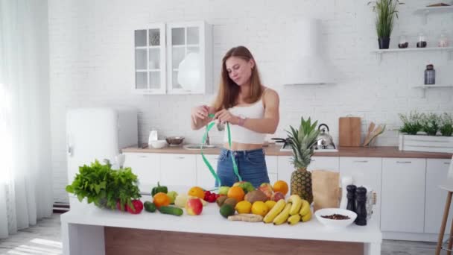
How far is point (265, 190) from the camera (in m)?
1.931
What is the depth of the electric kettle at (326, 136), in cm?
412.9
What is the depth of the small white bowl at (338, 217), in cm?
161.4
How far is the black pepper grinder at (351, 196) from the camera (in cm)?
168.6
